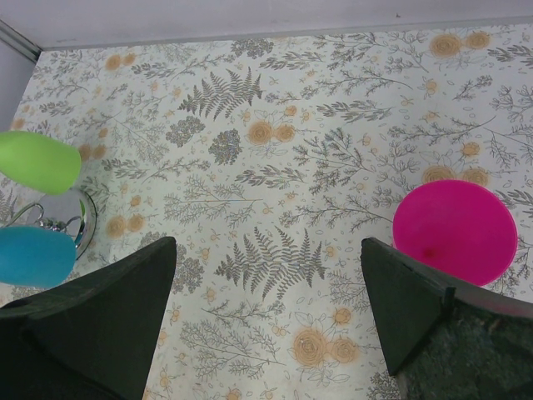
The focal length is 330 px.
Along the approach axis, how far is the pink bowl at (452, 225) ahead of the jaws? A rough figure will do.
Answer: about 0.06 m
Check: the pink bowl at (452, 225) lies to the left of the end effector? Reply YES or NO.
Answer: NO
